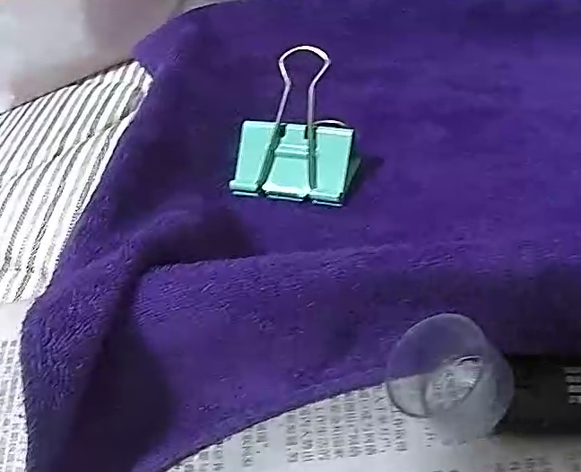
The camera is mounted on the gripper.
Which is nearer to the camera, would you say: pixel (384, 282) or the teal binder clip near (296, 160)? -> pixel (384, 282)
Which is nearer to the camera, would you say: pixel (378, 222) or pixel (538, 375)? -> pixel (538, 375)
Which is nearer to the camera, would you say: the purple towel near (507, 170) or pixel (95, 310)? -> pixel (95, 310)
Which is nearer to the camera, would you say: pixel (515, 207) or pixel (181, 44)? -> pixel (515, 207)
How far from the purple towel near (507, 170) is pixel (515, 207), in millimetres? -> about 22 mm
